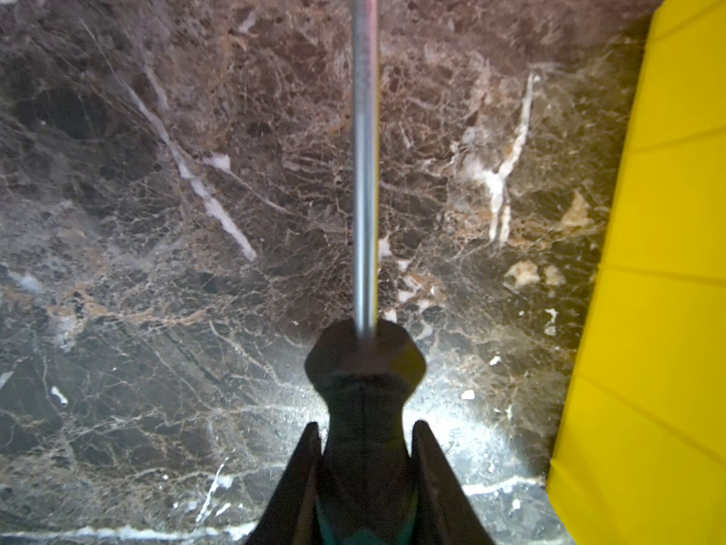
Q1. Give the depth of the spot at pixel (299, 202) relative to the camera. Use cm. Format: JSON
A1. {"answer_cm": 13.5}

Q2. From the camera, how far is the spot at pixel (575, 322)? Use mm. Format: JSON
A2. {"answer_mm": 142}

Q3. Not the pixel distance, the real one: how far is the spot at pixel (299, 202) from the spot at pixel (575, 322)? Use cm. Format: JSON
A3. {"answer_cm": 13.8}

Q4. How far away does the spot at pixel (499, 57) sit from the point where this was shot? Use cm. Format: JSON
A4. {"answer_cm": 12.9}

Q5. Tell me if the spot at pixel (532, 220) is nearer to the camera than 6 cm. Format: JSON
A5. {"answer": false}

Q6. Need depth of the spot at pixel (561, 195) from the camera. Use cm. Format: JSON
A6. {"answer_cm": 13.5}

